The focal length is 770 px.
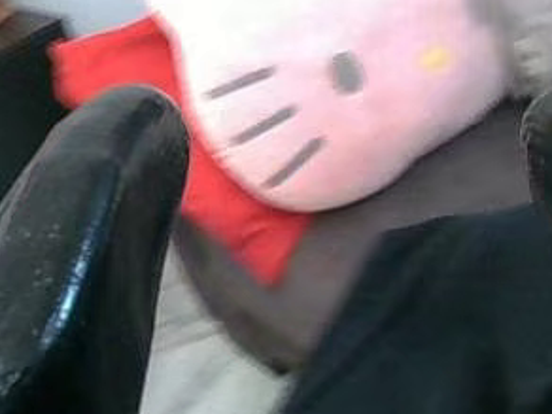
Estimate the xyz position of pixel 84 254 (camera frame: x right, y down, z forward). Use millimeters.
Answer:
(-16, 4, 64)

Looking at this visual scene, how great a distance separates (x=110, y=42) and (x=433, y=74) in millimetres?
369

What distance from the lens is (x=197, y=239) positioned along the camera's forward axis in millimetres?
1099

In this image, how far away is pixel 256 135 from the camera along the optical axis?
0.742 meters

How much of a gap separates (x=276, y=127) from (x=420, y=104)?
0.490 feet

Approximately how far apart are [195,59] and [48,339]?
0.712m

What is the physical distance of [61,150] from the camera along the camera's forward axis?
0.075m

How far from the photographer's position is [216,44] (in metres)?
0.744

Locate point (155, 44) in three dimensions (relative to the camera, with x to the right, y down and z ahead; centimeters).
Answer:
(-13.6, -18.6, 86.3)

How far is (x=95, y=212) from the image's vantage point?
2.65 inches

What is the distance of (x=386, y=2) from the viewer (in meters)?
0.759

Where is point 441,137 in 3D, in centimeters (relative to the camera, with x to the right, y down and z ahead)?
(17.3, -7.4, 79.7)

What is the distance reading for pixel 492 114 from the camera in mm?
846

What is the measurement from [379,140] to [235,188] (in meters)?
0.164

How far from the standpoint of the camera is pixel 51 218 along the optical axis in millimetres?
65

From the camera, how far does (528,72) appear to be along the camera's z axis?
802 millimetres

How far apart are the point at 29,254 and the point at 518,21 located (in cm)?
79.2
